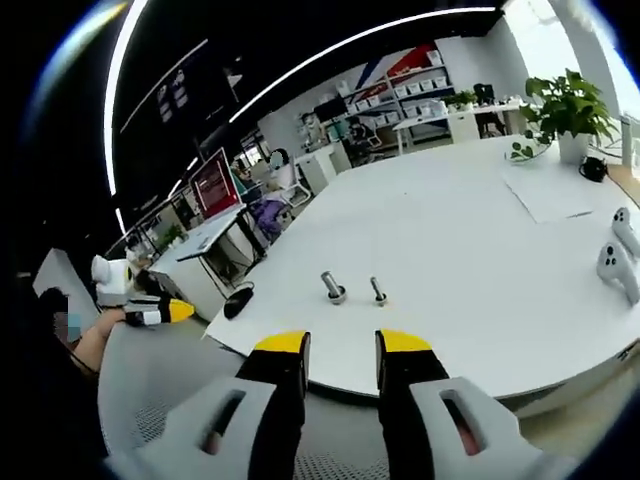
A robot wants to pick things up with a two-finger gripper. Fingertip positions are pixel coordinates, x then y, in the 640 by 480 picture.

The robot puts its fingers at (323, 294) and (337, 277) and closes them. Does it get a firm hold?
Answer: Yes

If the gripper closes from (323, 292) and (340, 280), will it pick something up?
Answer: Yes

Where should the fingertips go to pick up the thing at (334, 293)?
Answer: [[323, 295], [340, 276]]

